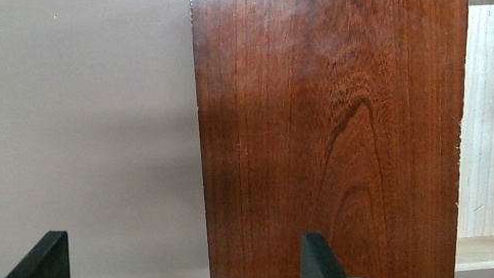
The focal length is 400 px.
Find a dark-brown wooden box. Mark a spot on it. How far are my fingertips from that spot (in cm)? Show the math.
Where the fingertips would meet: pixel (185, 245), depth ≈ 16.4 cm
Dark-brown wooden box: pixel (331, 76), depth ≈ 37.0 cm
Forward = object depth − fingertip depth = 37.0 − 16.4 = 20.6 cm
Right of the fingertips ≈ 12.3 cm
Down from the fingertips ≈ -8.0 cm
Total distance = √(forward² + right² + down²) = √(20.6² + 12.3² + (-8.0)²) = 25.3 cm
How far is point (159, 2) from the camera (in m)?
0.560
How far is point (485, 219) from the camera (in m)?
0.500
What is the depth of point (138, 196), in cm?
61.1
